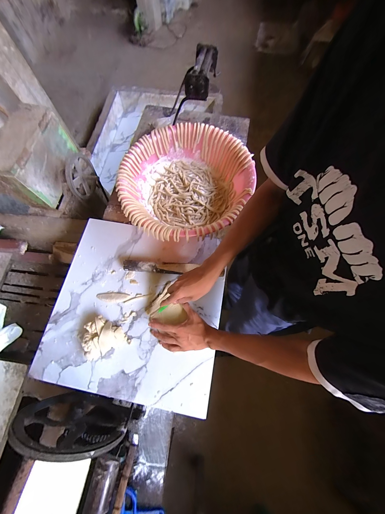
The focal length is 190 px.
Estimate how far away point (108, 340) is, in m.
0.50
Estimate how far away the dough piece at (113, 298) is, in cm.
56.8
